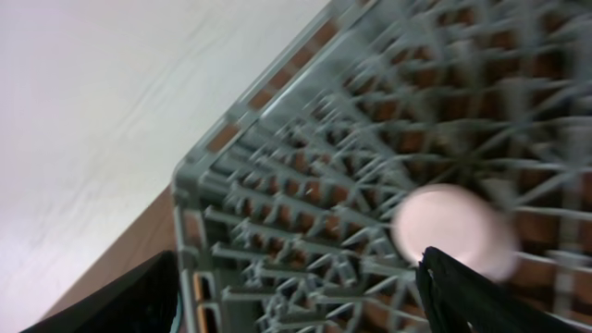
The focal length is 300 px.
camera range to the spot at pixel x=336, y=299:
30.6 centimeters
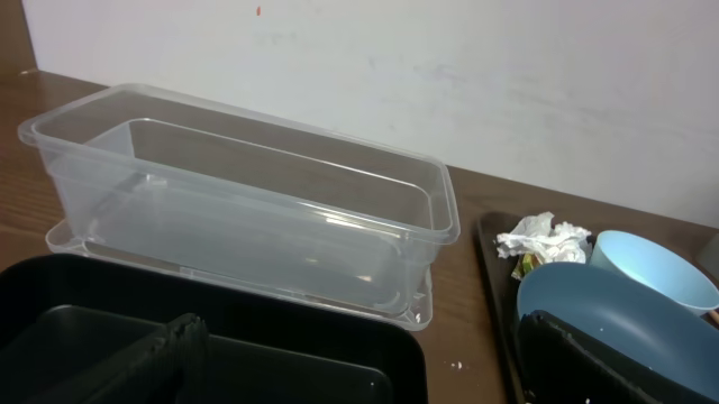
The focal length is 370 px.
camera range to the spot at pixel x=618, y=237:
42.9 centimeters
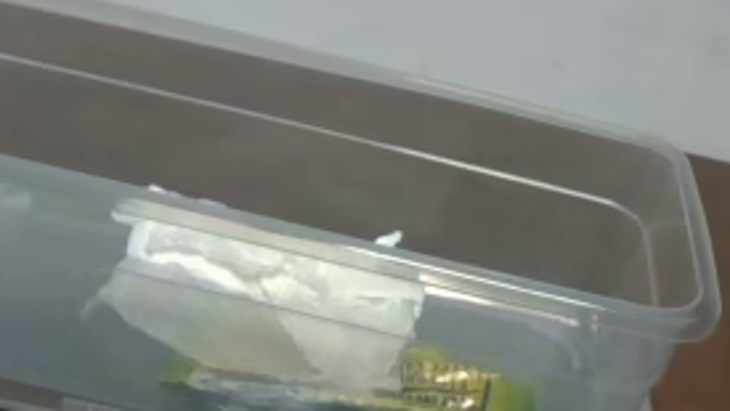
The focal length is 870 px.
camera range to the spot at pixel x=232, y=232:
26.5 centimeters
